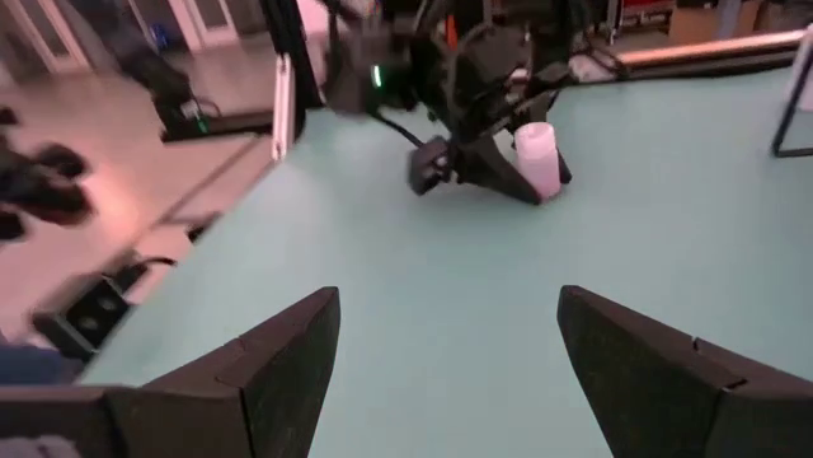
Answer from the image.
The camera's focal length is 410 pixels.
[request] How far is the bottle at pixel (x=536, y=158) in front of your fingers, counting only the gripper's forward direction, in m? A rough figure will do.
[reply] 0.24
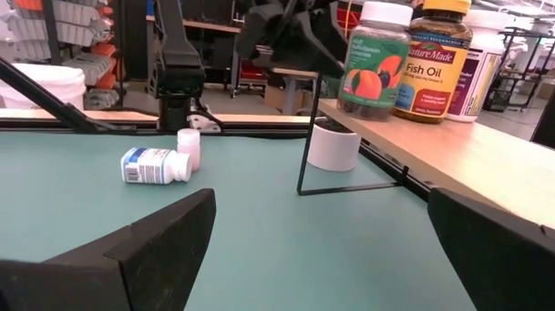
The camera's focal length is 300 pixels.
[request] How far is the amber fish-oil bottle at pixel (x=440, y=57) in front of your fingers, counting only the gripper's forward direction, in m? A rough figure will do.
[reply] 0.23
